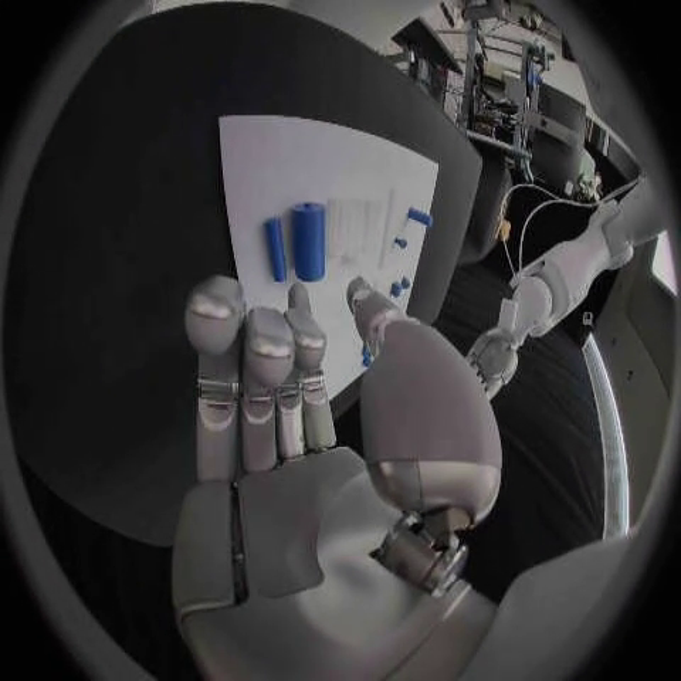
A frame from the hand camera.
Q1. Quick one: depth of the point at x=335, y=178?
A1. roughly 177 mm

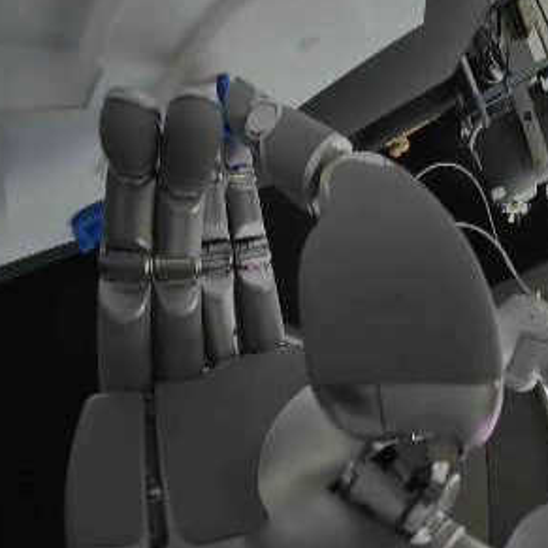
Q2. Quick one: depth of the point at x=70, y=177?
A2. roughly 133 mm

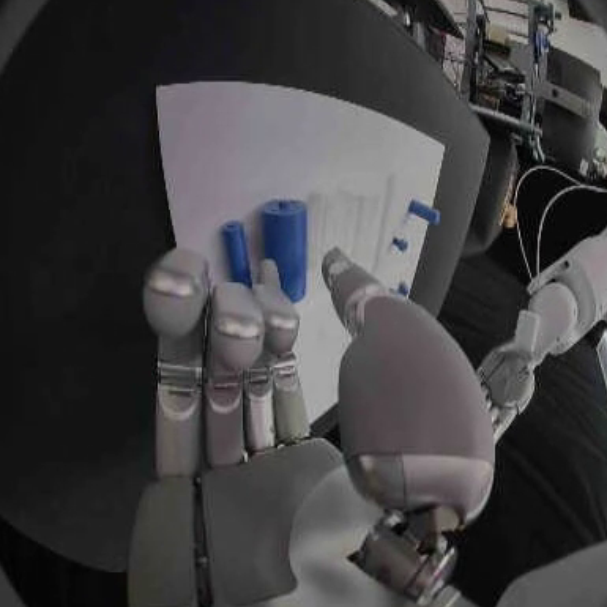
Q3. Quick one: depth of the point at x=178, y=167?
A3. roughly 104 mm

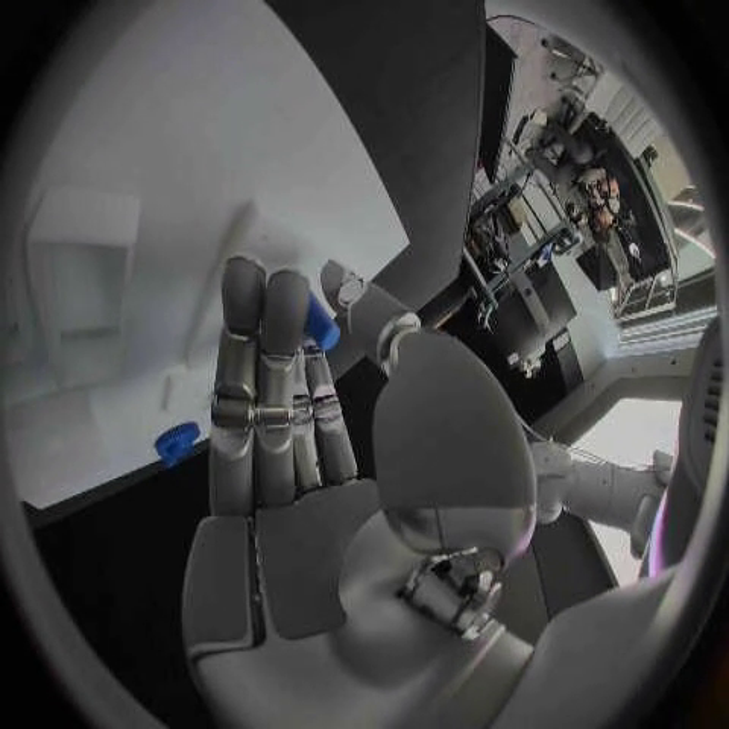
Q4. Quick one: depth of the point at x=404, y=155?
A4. roughly 98 mm

